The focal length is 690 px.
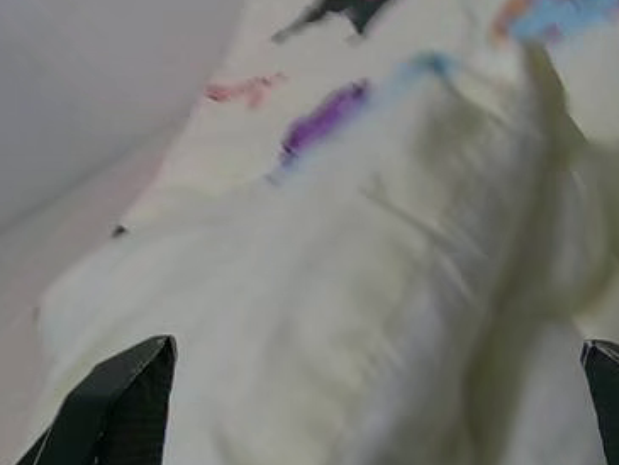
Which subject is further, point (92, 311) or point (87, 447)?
point (92, 311)

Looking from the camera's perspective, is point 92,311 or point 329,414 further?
point 92,311

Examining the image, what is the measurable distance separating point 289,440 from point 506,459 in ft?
0.19

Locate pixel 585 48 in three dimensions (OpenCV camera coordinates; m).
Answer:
(0.143, -0.095, 0.358)

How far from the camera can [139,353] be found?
10.5cm

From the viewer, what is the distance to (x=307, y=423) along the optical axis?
149 mm

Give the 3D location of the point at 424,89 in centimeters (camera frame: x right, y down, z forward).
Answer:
(3.8, -4.7, 22.8)

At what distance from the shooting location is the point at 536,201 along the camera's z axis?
0.725 ft

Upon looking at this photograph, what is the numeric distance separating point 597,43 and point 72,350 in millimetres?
312

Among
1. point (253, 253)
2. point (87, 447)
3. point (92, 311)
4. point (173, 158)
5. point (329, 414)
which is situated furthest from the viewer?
point (173, 158)

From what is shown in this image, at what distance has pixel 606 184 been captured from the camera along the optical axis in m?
0.27

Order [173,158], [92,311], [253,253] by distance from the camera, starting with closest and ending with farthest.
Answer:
[253,253] < [92,311] < [173,158]

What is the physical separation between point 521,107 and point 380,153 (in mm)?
57

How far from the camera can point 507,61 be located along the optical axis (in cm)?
24.0

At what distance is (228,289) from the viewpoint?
209mm

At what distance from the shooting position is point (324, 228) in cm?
19.2

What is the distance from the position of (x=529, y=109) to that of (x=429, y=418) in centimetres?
11.9

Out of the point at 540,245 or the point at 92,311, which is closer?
the point at 540,245

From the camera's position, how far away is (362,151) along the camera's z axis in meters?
0.21

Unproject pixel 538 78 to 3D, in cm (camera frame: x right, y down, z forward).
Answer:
(7.9, -5.3, 24.0)

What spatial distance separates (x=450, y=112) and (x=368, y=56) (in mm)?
377

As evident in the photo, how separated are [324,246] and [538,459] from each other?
0.251 ft

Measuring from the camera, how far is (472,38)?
0.47m
